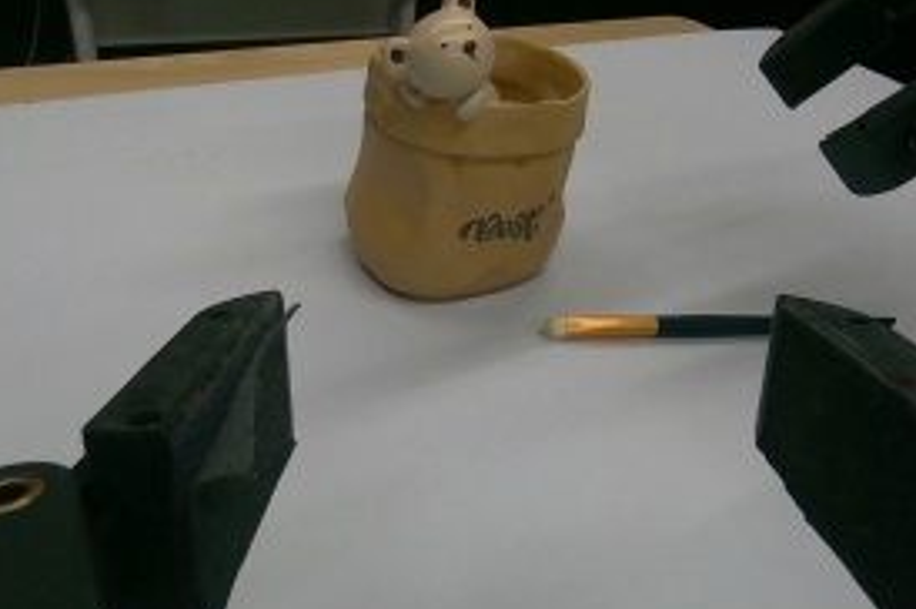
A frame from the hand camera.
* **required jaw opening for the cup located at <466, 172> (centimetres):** 7.3
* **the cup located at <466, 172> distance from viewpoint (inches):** 9.4
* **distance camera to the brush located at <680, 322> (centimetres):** 27.0
